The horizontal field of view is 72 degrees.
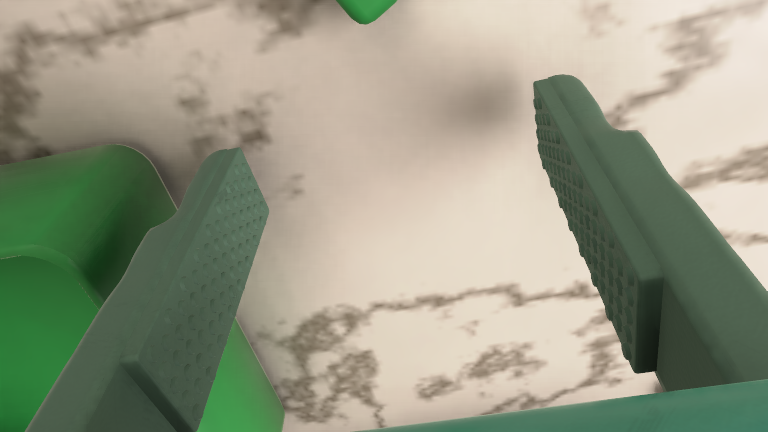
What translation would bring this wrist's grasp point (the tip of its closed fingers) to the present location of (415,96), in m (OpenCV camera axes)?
(0.007, -0.013, 0.001)

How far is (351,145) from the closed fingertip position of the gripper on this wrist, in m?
0.015

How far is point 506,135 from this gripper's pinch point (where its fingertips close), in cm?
3.5

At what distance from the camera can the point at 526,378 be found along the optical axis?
0.218m

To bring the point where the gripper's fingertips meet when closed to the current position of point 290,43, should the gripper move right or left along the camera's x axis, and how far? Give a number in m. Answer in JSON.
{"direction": "left", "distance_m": 0.026}

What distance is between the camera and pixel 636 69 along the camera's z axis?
0.141 m

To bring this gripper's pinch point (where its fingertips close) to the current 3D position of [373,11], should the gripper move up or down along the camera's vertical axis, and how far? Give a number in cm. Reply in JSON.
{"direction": "up", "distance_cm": 2.4}

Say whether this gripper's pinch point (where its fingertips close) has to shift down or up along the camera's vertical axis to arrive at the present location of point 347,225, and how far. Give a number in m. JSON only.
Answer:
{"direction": "down", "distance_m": 0.023}

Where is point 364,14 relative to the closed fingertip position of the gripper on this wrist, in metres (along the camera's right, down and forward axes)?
(-0.006, -0.024, -0.029)

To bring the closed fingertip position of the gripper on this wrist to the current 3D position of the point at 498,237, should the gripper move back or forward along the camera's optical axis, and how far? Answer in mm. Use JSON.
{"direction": "forward", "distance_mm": 30}

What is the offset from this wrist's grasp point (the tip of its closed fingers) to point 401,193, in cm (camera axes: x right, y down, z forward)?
(0.4, 1.3, 1.9)

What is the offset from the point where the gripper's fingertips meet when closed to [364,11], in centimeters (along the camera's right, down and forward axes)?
(-0.6, -2.4, -3.0)

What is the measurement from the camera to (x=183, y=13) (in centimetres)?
13.2

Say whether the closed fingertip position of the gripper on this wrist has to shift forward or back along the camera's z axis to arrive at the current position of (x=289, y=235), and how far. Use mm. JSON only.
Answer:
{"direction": "forward", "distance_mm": 29}

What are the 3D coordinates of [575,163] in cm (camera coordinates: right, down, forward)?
(3.5, -1.0, 9.8)

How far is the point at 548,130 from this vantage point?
118 mm

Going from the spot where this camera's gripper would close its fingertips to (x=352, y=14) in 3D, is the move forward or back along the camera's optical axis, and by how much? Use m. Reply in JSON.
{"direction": "back", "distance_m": 0.029}
